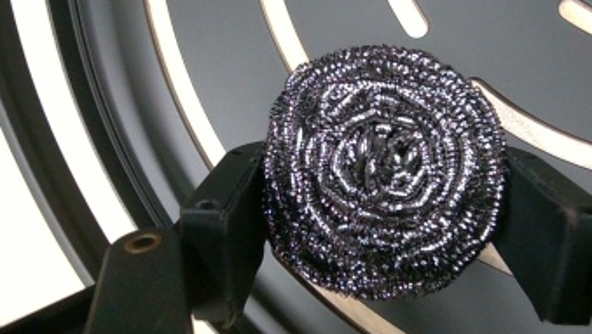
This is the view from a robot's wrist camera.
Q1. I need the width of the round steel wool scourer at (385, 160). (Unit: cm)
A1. 4.5 centimeters

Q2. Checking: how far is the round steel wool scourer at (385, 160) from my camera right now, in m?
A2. 0.067 meters

